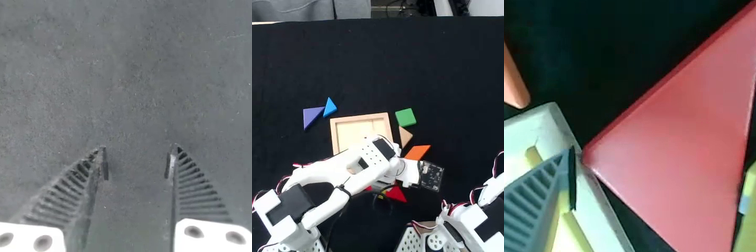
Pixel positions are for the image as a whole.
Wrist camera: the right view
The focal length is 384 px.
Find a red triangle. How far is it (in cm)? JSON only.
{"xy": [686, 150], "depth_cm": 11.3}
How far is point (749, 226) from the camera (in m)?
0.09
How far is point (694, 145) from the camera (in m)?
0.11
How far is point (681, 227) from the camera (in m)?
0.12
